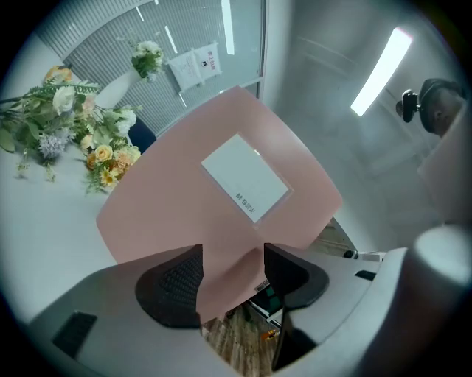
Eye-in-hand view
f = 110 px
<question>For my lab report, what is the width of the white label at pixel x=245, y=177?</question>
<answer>56 millimetres or so.</answer>
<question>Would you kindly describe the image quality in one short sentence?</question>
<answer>The image is somewhat soft, with wide-angle distortion and dark corners.</answer>
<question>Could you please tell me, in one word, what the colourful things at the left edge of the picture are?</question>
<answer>Flowers</answer>
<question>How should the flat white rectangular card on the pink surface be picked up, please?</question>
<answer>Gently, by its edges, without bending it.</answer>
